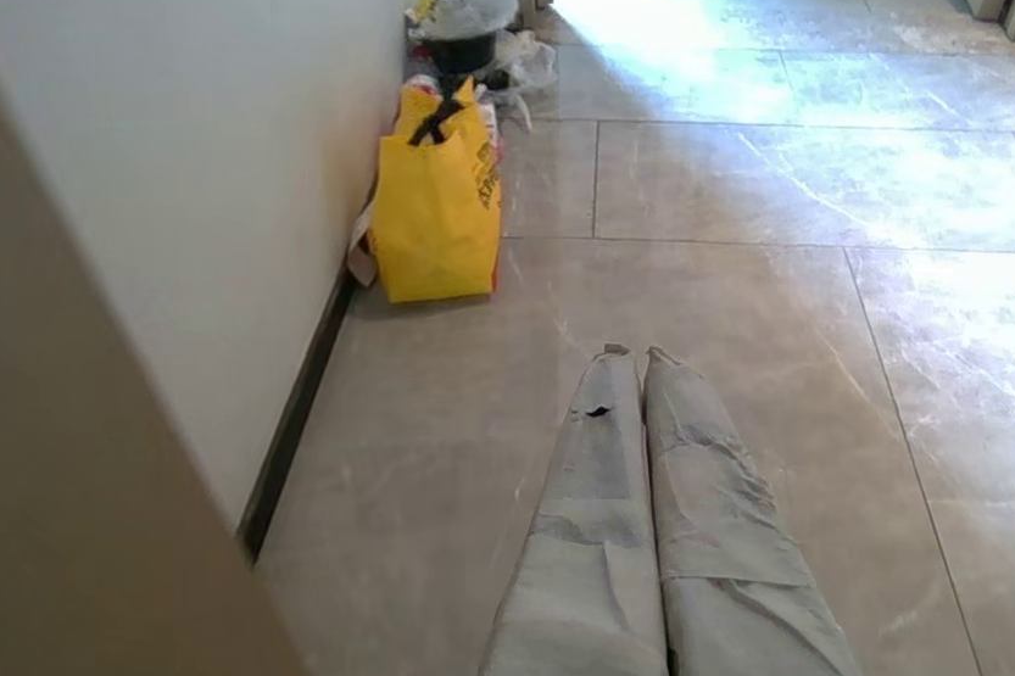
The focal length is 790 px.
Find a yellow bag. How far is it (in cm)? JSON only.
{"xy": [441, 188], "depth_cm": 104.2}
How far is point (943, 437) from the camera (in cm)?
101.2
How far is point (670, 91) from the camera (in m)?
1.69
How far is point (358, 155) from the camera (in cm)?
125.6
